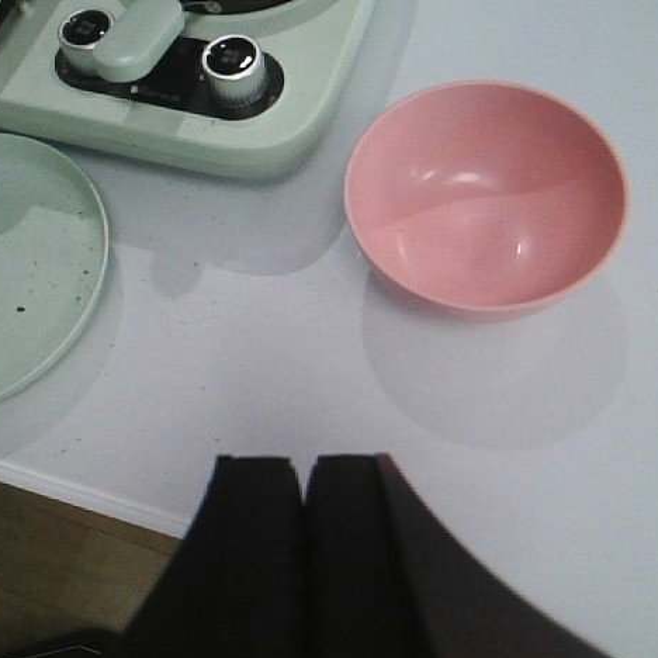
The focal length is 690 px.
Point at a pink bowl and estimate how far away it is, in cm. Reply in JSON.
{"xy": [485, 190], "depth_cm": 38.0}
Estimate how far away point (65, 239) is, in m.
0.412
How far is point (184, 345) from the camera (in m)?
0.380
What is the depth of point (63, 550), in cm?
114.1
